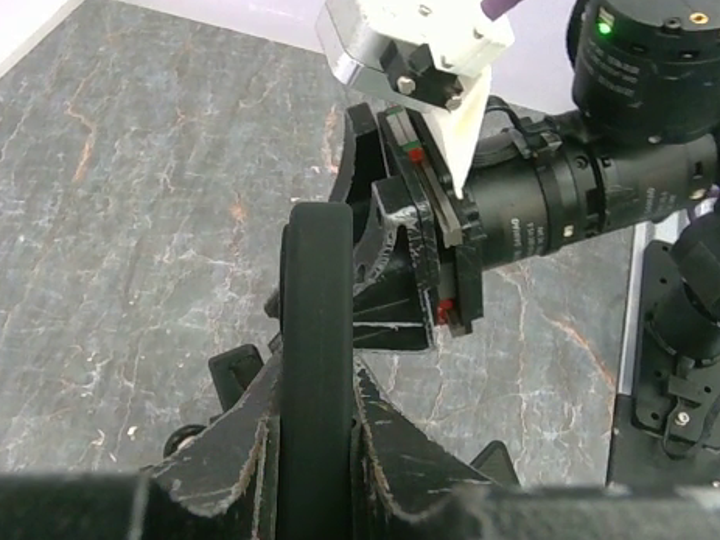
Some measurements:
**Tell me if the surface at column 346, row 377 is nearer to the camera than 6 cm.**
no

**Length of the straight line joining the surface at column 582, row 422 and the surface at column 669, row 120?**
around 32.8 cm

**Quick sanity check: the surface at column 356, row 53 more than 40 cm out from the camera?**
no

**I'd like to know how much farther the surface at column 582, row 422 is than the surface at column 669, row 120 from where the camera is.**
around 26.9 cm

